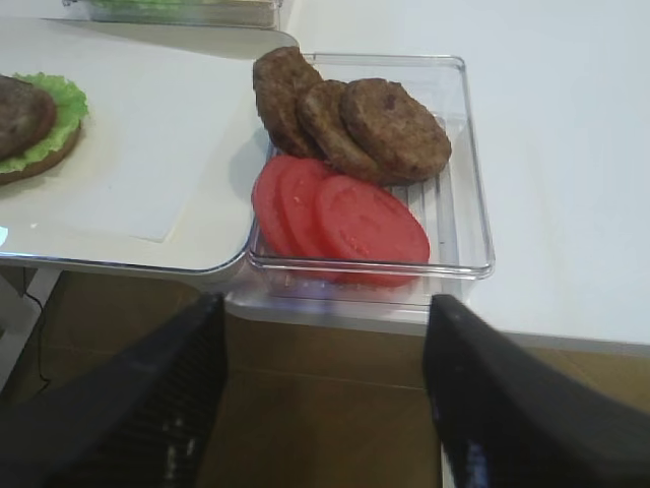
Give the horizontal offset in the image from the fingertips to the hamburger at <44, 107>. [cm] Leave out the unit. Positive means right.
-20.4

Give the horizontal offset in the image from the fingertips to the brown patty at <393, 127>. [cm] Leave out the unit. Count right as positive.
+4.6

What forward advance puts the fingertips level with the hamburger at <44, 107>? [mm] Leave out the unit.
266

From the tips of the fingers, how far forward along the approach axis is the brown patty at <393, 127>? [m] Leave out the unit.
0.226

